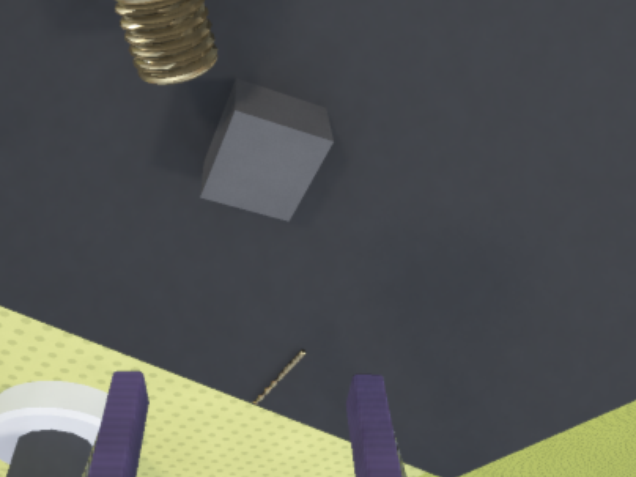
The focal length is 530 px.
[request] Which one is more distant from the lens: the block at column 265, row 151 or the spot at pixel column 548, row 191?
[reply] the spot at pixel column 548, row 191
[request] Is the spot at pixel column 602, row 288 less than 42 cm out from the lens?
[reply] yes
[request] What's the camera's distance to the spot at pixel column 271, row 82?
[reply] 19.6 cm
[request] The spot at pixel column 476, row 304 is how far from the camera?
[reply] 30.5 cm
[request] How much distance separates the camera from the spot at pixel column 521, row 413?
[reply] 39.7 cm
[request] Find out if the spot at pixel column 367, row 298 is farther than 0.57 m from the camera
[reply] no
